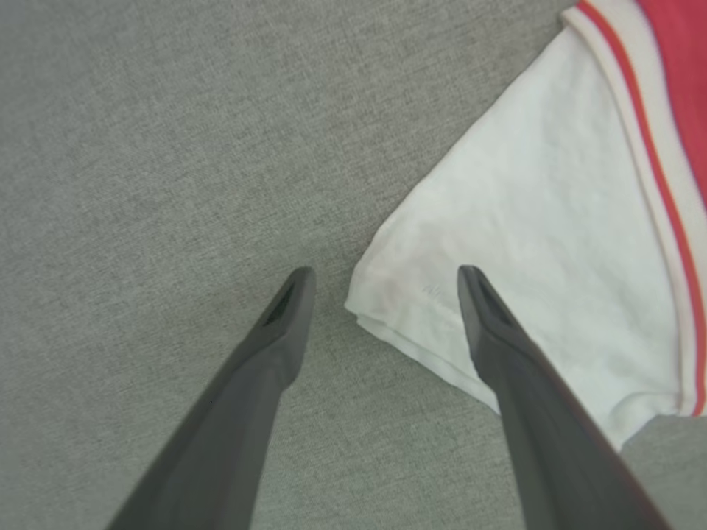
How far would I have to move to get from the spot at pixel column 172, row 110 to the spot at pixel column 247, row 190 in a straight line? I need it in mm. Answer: 40 mm
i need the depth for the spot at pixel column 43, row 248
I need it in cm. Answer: 14.9 cm
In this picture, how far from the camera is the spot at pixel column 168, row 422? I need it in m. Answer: 0.162 m
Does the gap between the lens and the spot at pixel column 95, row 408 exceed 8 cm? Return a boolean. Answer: true
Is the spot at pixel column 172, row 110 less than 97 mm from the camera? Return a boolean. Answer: false
